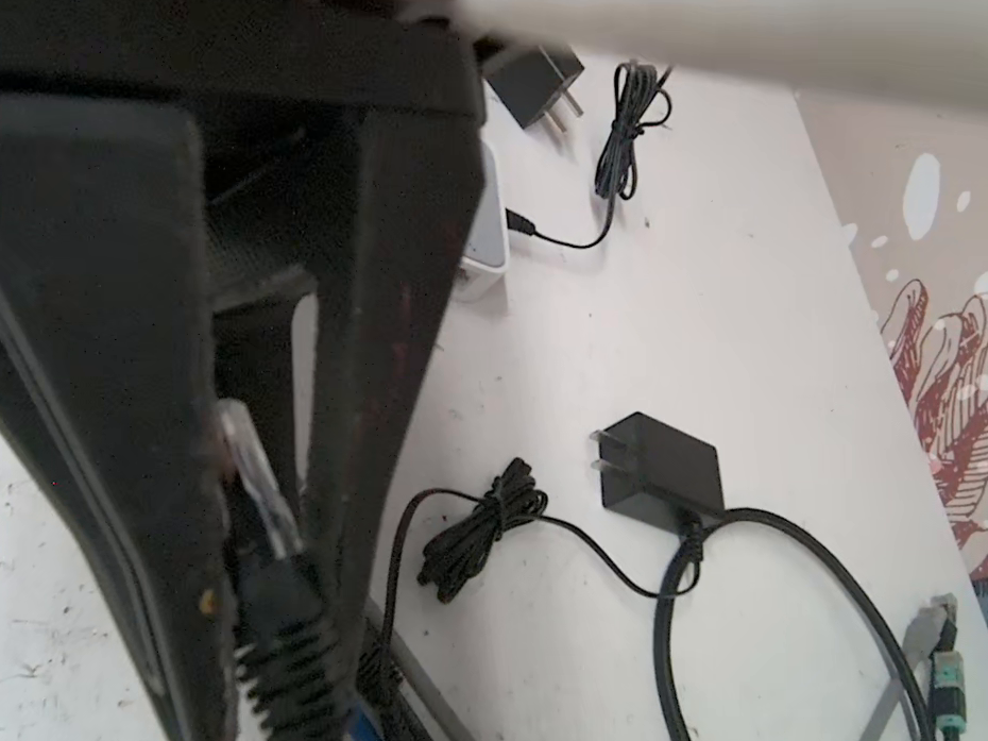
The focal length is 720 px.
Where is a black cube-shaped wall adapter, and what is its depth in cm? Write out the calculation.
Pixel: (660, 469)
Endpoints: (599, 451), (723, 497)
Size in pixels = √((723 - 599)² + (497 - 451)²) = 132 px
Physical size ≈ 5.6 cm
Distance from the camera = focal length × physical size / size in pixels = 720 × 5.6 / 132 = 30.5 cm
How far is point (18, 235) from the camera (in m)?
0.061
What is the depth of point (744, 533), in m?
0.357
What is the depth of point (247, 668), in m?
0.093
